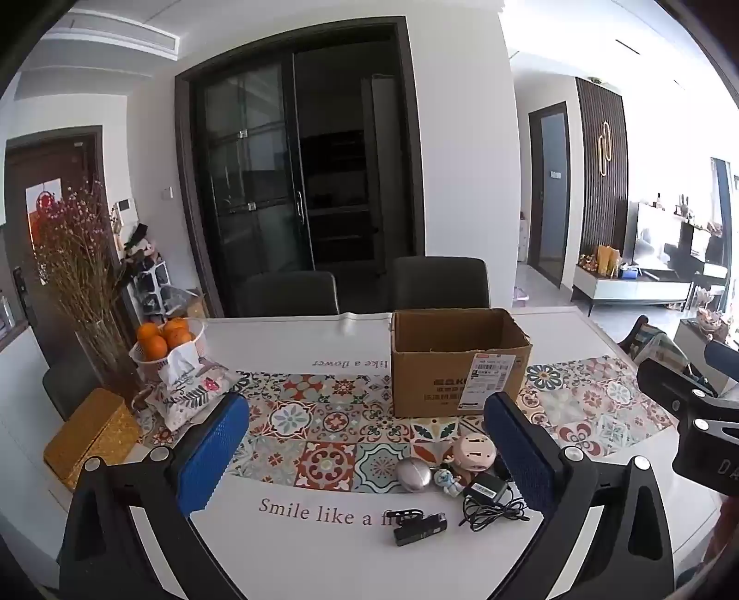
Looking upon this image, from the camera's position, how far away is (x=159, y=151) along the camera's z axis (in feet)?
4.534

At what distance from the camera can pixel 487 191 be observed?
56.09 inches

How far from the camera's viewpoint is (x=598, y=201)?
75.91 inches

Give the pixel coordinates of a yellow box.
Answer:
[90,436]

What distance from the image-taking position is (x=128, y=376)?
21.40 inches

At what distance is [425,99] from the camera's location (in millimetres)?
1209

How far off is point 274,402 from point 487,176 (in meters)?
1.555

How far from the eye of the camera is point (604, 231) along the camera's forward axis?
80.77 inches

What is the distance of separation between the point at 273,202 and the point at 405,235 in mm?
885

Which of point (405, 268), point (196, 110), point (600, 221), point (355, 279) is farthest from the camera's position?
point (355, 279)

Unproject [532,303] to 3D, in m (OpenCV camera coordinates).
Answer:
(1.647, -0.108, 2.468)

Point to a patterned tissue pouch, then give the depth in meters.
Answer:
[190,393], 0.514 meters

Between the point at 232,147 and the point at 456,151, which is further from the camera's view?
the point at 232,147

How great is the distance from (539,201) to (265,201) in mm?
3373

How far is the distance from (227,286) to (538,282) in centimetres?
326.0

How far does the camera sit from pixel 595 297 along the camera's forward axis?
1.993 m

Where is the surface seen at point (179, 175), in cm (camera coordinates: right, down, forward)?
(-128.2, -95.5, 147.1)

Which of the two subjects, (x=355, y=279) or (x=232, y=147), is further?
(x=355, y=279)

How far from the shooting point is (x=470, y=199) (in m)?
1.456
